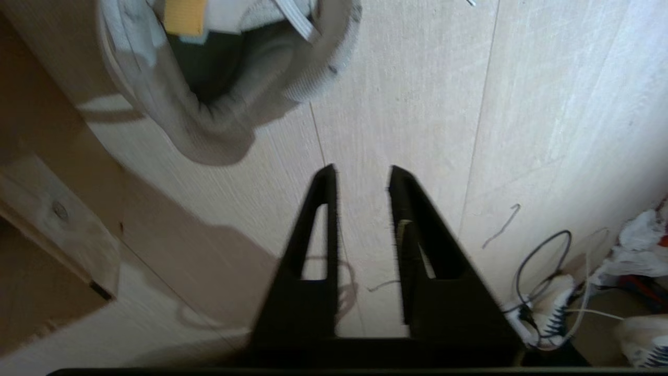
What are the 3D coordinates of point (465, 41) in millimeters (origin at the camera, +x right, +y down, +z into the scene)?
(125, -143, 322)

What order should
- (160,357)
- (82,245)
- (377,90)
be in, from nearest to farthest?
1. (82,245)
2. (377,90)
3. (160,357)

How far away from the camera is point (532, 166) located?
0.53 m

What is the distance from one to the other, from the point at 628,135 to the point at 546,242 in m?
0.29

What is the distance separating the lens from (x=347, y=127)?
1.083 feet

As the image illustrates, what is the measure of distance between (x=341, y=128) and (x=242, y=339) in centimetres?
36.1

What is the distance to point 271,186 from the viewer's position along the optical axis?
1.114 feet

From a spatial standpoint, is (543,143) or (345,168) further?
(543,143)

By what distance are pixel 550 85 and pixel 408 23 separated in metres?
0.25

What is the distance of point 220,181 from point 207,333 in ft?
0.85

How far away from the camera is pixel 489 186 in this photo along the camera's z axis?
52.0 cm

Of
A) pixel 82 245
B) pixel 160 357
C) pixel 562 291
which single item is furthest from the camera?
pixel 562 291

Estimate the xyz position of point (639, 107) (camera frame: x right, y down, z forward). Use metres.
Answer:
(0.497, -0.134, 0.544)

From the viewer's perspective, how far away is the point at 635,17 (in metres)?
0.40

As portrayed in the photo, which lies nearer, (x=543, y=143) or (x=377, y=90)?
(x=377, y=90)

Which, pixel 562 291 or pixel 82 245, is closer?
pixel 82 245

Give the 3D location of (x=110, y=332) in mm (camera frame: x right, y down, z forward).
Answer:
(-254, 162, 376)

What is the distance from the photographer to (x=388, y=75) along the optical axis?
311 millimetres

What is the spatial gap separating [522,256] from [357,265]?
18.68 inches

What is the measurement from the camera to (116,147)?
253mm

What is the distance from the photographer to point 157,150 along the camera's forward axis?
269 millimetres

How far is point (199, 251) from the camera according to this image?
35.7cm

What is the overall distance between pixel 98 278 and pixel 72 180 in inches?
2.29
